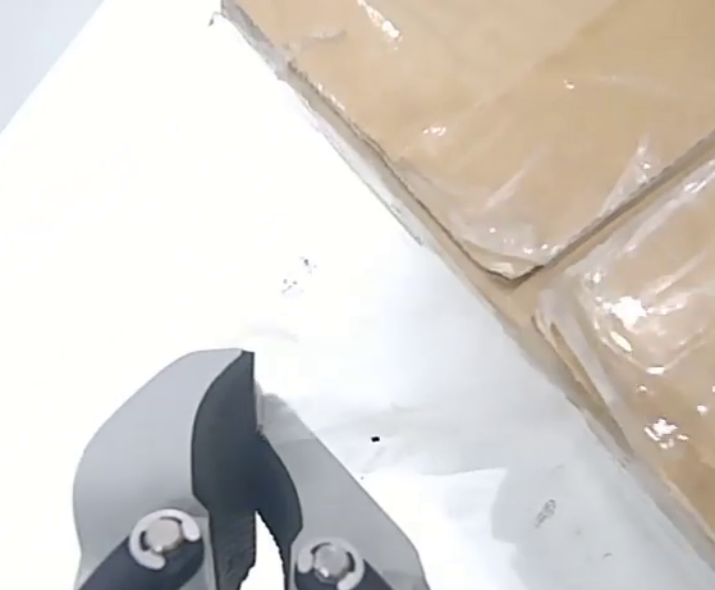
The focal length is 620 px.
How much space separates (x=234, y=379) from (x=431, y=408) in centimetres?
19.1

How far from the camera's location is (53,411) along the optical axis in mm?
370

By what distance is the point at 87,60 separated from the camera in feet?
1.456

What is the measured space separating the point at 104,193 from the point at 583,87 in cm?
34.5

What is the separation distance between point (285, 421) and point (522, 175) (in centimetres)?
6.7

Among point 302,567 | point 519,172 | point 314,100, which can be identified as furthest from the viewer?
point 314,100

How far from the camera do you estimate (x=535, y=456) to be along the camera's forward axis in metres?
0.268

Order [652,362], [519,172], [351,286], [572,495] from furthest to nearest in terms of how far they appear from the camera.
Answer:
1. [351,286]
2. [572,495]
3. [519,172]
4. [652,362]

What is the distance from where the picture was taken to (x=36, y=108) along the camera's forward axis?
17.81 inches

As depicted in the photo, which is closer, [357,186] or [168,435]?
[168,435]

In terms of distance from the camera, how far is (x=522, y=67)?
13.9cm

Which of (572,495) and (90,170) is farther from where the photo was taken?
(90,170)

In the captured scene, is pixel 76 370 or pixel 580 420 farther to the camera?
pixel 76 370

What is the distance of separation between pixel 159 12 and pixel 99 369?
0.801ft

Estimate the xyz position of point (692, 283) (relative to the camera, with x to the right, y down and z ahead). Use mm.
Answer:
(56, -1, 114)

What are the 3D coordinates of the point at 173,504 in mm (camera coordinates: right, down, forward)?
(-28, 32, 89)

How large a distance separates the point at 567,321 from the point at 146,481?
0.080 meters

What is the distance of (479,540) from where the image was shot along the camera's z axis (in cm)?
26.5

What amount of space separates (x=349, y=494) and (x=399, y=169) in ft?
0.240

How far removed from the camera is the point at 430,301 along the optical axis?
30.4 centimetres

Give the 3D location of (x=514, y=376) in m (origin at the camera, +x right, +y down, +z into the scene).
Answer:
(0.069, 0.036, 0.281)

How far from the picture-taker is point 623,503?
0.825 ft

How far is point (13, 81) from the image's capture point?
150.4 cm
